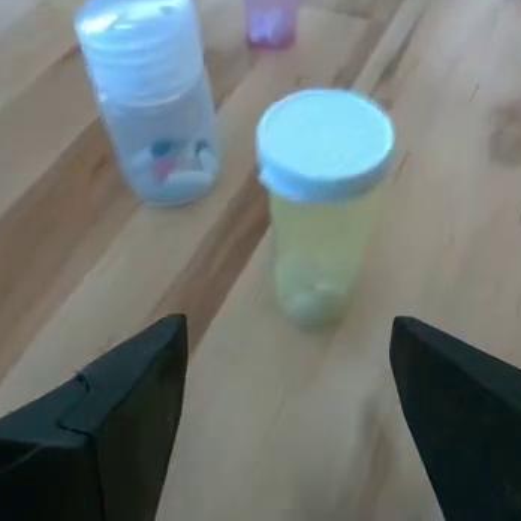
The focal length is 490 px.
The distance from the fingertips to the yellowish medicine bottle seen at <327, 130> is 5 centimeters.
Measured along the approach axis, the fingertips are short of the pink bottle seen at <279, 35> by 13 centimeters.
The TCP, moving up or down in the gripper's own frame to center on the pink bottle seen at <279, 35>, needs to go 7 centimeters up.
